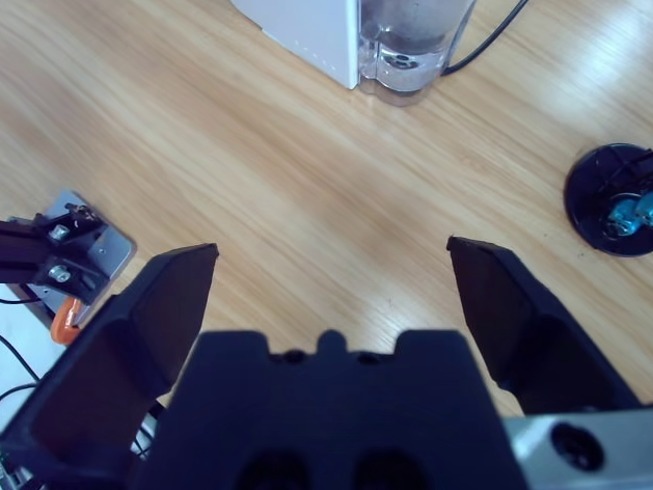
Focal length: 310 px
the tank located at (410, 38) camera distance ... 9 inches
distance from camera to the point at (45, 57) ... 15 inches
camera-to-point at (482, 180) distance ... 12 inches
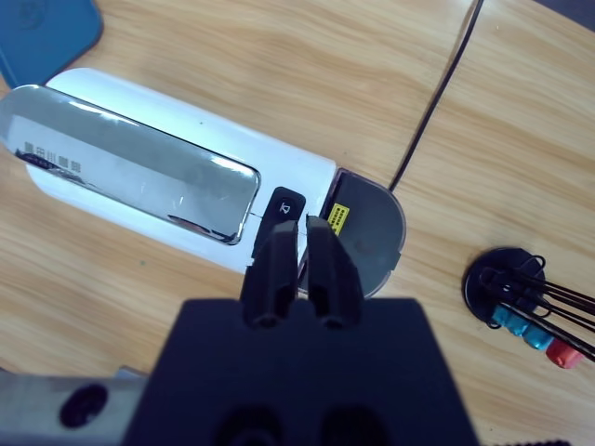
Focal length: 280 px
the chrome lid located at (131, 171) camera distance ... 6 inches
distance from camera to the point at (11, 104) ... 6 inches
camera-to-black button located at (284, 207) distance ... 6 inches
